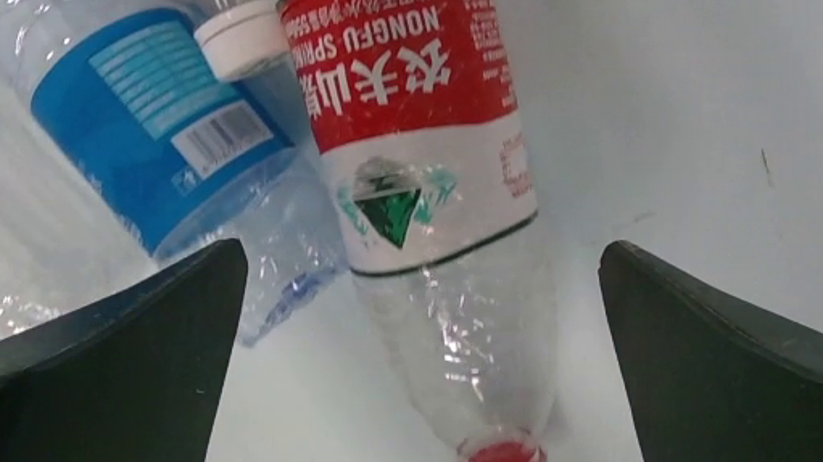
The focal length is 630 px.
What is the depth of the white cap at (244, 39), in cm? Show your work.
Real span ≈ 1.9 cm
Opposite edges: (231, 10), (257, 69)
Apparent span = √((257 − 231)² + (69 − 10)²) = 64 px
Distance from the camera = focal length × real span / apparent span = 630 × 1.9 / 64 = 18.7 cm
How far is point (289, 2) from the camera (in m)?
0.174
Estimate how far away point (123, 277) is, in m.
0.275
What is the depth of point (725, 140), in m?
0.201
